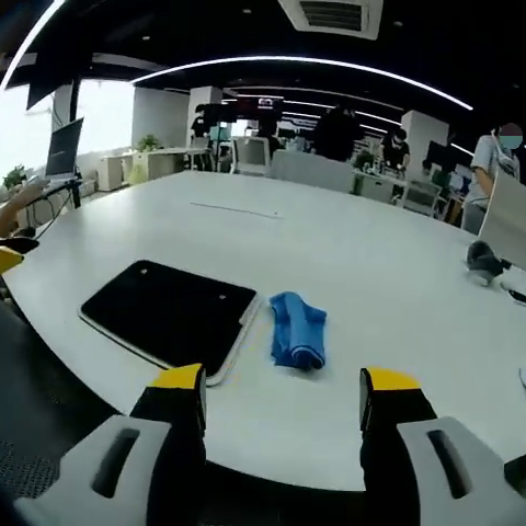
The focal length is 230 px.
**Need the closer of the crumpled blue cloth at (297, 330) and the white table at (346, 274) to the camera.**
crumpled blue cloth

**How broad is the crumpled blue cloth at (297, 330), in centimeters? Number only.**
5.8

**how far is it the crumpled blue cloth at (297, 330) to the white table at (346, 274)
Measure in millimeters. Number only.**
214

